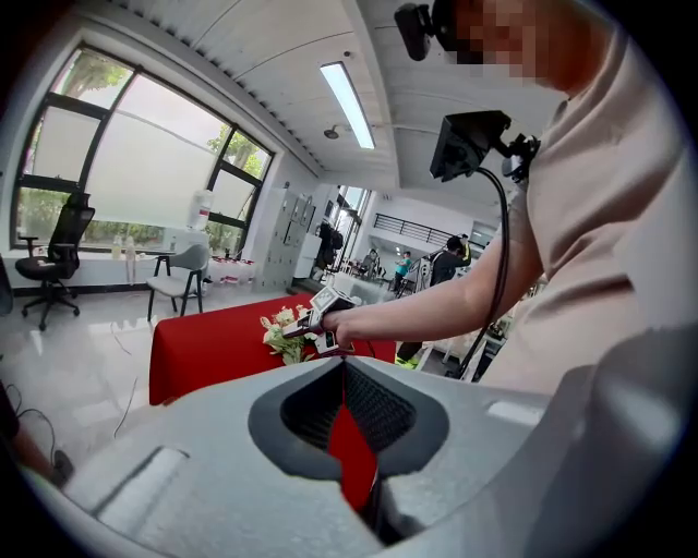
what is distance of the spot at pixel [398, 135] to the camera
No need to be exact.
roughly 1.79 m

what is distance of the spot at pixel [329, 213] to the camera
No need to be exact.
roughly 4.50 m

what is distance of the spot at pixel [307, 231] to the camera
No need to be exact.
roughly 3.41 m

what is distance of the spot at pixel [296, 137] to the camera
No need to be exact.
roughly 2.45 m

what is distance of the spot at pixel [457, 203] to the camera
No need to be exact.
roughly 2.68 m

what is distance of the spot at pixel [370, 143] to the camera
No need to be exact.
roughly 1.71 m

